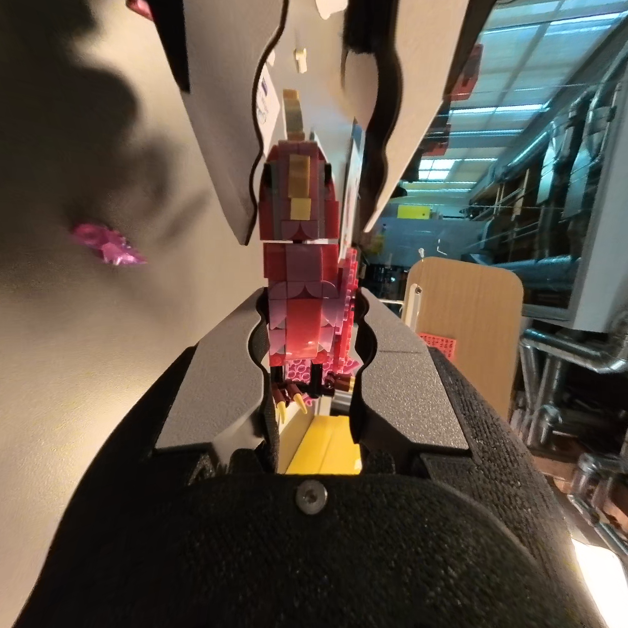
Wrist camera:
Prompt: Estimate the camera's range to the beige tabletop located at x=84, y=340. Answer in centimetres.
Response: roughly 10.4 centimetres

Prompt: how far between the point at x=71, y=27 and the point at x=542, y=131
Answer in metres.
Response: roughly 5.954 metres

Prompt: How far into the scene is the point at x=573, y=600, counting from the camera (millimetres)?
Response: roughly 41 millimetres

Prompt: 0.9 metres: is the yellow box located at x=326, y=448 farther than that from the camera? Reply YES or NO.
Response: NO

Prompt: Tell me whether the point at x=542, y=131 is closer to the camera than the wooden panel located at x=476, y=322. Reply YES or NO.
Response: NO

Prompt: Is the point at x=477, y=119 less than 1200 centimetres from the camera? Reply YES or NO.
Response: YES

